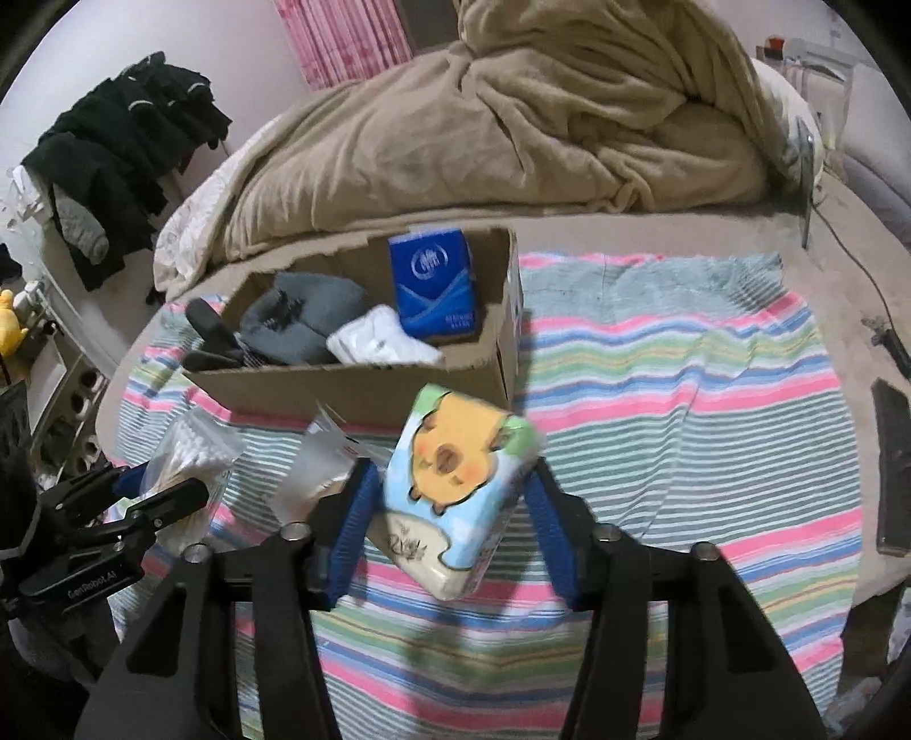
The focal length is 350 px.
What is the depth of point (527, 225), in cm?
40.0
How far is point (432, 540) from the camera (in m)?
0.103
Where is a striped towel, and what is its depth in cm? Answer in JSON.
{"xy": [681, 391], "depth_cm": 17.3}
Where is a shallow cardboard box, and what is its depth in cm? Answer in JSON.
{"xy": [479, 366], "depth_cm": 15.3}
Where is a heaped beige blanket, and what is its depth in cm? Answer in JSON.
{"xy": [558, 103], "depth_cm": 31.2}
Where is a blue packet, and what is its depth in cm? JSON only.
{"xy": [431, 263], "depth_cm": 22.9}
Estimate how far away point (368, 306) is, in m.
0.288
